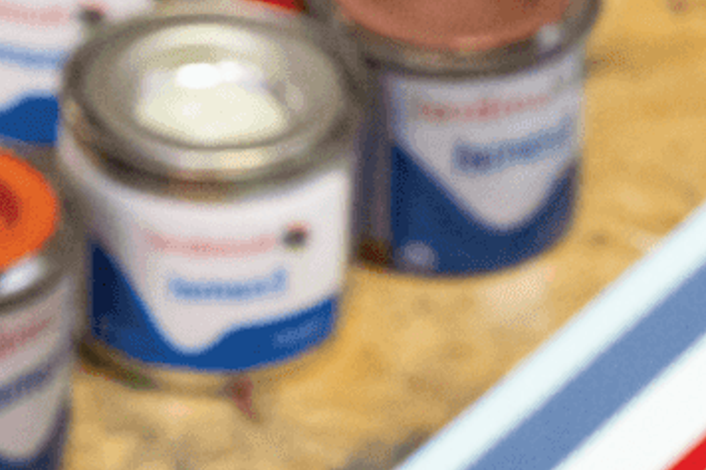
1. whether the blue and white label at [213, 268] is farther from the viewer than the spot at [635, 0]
no
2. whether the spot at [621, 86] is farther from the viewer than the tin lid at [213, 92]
yes
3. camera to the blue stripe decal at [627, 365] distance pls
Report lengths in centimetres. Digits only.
33.2
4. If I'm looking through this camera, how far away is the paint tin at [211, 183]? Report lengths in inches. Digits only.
11.7
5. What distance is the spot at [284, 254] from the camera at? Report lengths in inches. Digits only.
12.1
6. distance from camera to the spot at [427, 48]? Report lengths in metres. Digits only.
0.316
